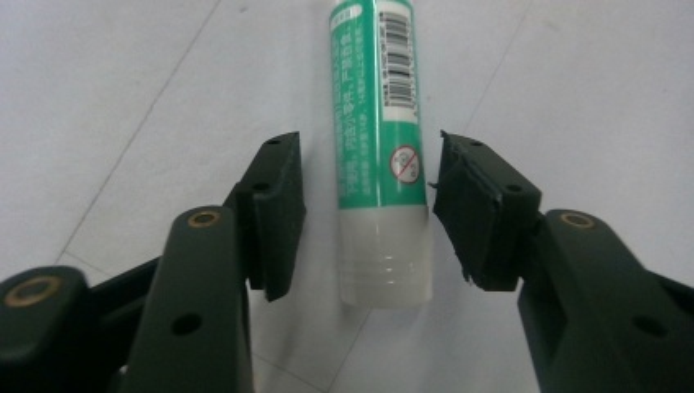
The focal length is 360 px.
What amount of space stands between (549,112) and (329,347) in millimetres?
107

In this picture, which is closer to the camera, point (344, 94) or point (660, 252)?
point (344, 94)

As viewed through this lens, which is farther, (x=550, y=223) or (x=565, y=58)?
(x=565, y=58)

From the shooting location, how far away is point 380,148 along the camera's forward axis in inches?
3.58

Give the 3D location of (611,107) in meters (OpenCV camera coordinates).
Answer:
(0.092, -0.031, 0.122)

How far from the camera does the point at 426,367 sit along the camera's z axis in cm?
11.3

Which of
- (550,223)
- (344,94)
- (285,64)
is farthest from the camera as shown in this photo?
(285,64)

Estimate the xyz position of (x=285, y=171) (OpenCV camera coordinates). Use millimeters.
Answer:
(-14, -6, 83)

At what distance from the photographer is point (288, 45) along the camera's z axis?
0.117 metres

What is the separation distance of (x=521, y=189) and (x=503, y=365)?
7.0 cm

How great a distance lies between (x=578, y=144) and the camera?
0.397ft

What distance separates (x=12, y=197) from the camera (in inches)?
4.29

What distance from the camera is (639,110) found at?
123mm

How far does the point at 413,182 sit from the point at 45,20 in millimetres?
126

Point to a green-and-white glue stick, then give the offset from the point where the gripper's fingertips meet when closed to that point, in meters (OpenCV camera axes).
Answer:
(377,148), offset (0.003, -0.008, -0.017)

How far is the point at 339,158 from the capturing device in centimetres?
9.9

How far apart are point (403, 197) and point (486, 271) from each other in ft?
0.086

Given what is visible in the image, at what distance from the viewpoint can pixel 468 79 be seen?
119 millimetres
